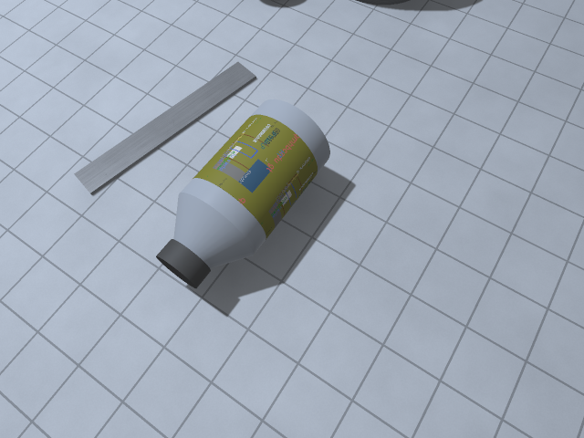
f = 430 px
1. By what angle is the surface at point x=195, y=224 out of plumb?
56 degrees
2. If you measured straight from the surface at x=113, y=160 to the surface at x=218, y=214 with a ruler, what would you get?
0.132 m
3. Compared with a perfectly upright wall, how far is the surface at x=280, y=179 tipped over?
42 degrees
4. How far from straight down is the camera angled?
27 degrees
